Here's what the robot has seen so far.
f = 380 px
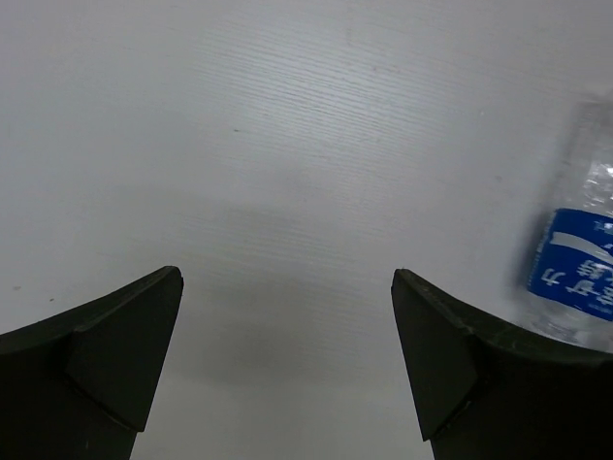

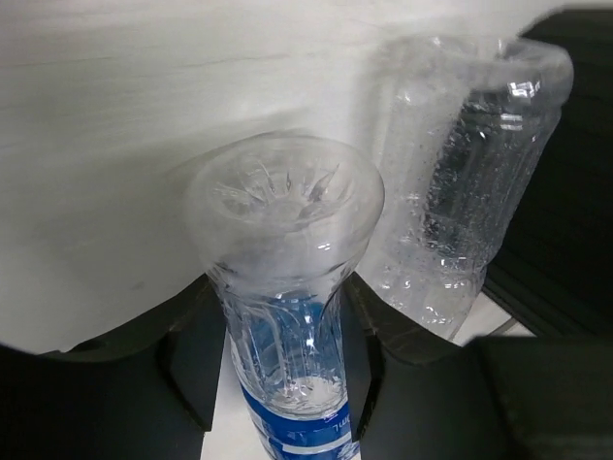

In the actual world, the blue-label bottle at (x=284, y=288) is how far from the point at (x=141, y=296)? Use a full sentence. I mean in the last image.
Measured in 3D, the distance from the blue-label bottle at (x=284, y=288) to the point at (x=141, y=296) is 0.058 metres.
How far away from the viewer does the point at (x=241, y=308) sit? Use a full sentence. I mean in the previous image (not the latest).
The distance between the lens and the point at (x=241, y=308) is 0.307 metres.
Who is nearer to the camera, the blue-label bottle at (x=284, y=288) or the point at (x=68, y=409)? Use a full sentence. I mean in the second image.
Between the point at (x=68, y=409) and the blue-label bottle at (x=284, y=288), the nearer to the camera turns out to be the point at (x=68, y=409).
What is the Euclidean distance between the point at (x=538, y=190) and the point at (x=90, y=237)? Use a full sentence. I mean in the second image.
The distance of the point at (x=538, y=190) from the point at (x=90, y=237) is about 0.194 metres.
